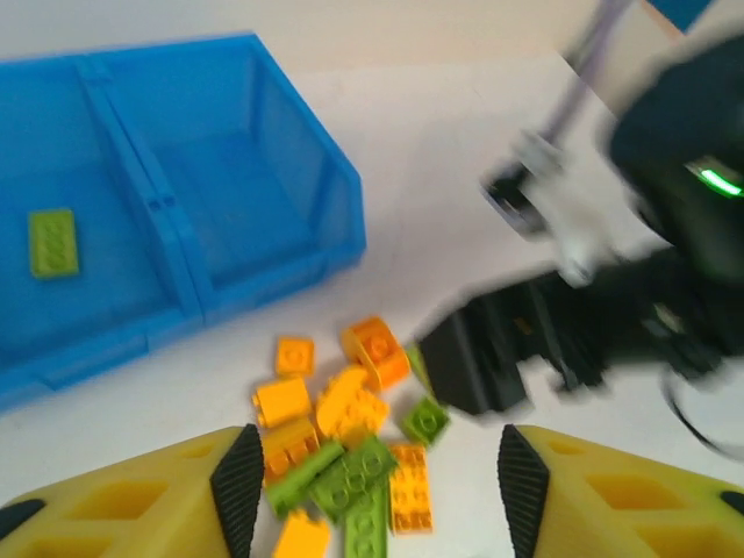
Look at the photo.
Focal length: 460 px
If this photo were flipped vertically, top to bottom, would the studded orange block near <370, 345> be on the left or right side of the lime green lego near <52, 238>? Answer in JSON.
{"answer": "right"}
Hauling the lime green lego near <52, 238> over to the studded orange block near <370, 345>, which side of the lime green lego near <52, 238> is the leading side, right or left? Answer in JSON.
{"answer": "right"}
